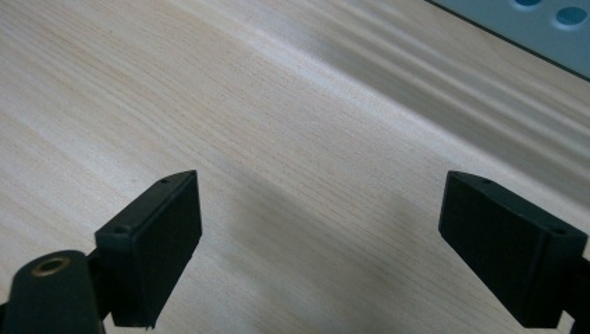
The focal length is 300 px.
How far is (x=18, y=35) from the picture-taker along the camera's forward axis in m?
0.140

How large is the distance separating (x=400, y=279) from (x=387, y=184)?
3.6 centimetres

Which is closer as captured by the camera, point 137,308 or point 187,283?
point 137,308

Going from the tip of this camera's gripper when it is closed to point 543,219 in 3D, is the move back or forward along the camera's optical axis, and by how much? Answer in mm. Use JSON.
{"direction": "back", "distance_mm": 48}

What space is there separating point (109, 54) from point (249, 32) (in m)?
0.065

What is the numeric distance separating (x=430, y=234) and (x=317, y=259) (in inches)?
1.72

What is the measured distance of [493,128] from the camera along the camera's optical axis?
118 mm

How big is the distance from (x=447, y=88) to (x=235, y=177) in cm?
9.3

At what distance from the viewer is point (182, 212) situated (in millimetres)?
80

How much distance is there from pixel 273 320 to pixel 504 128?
4.57 inches

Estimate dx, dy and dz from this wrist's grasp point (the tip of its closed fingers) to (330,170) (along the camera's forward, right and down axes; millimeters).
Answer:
(8, 5, -5)

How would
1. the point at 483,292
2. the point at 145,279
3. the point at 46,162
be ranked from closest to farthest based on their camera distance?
the point at 145,279 < the point at 483,292 < the point at 46,162

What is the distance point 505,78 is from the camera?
0.396ft

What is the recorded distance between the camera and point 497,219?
0.071 m

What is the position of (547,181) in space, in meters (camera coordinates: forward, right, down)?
(0.114, 0.096, 0.006)

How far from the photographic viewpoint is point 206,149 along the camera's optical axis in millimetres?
125

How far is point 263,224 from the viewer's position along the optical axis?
0.119 metres

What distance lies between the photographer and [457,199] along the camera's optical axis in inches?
3.33

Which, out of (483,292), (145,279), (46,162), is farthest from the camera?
(46,162)

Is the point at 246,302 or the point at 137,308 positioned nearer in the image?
the point at 137,308

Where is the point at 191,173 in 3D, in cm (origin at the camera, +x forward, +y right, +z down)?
(8.8, -3.0, 0.2)

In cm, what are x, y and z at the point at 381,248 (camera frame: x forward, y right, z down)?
(11.4, 3.3, 3.1)

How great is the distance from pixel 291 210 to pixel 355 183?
27 mm

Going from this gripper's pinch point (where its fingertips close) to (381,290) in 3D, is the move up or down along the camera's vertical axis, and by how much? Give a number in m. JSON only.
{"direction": "down", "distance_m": 0.039}

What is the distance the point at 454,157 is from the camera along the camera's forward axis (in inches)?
4.63

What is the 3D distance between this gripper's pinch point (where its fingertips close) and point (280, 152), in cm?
2.2
